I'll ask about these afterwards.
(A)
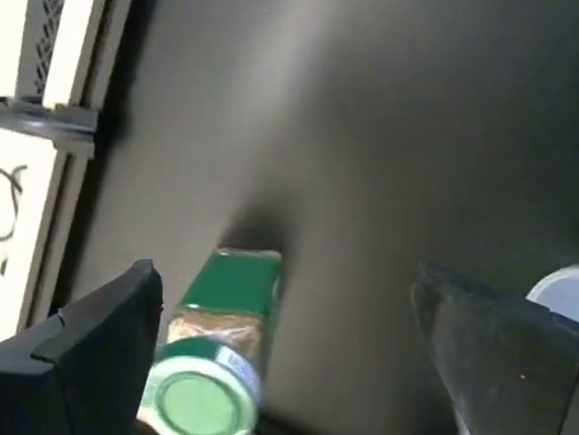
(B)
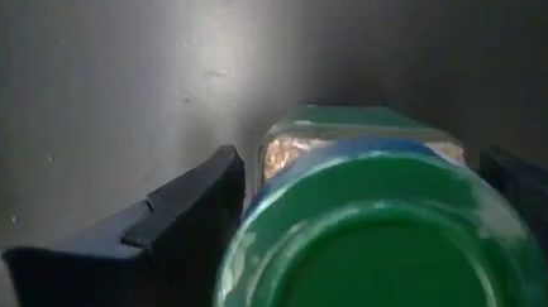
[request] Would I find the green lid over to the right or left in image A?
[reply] left
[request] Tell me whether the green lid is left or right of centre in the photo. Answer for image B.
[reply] right
